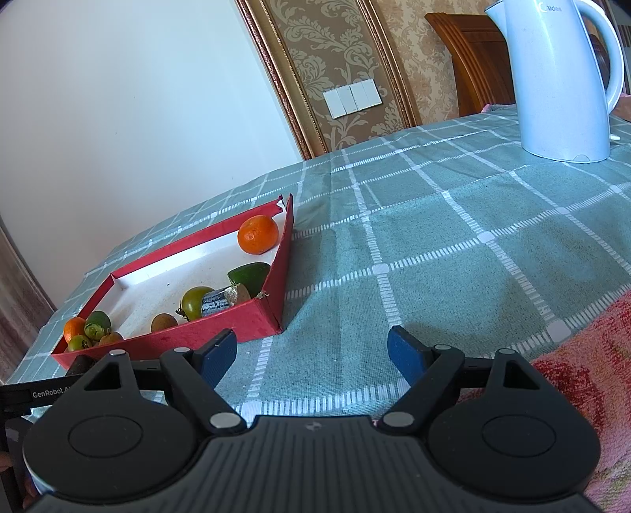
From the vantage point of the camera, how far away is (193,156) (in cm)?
85.6

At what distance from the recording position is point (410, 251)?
0.749ft

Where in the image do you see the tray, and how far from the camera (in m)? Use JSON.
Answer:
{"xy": [252, 321], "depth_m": 0.196}

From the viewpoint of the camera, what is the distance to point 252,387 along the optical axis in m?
0.170

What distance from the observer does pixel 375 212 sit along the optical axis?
30.6 cm

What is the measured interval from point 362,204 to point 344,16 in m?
0.780

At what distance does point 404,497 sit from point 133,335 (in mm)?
322

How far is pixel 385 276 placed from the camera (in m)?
0.216

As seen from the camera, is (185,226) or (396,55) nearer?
(185,226)

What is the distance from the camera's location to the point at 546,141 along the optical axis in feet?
0.862

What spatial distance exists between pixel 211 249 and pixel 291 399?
26.8cm

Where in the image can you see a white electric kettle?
(560, 79)

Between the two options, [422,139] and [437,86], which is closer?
[422,139]

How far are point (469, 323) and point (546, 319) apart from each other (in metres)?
0.049

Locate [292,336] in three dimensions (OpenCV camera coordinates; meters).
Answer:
(-0.014, 0.050, 0.199)

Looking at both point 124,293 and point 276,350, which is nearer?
point 276,350

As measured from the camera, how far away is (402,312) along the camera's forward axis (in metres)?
0.180

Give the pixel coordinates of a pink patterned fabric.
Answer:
(584, 379)

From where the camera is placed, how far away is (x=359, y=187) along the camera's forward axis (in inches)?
15.30

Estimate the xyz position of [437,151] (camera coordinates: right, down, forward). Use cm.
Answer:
(19.6, -17.5, 40.9)
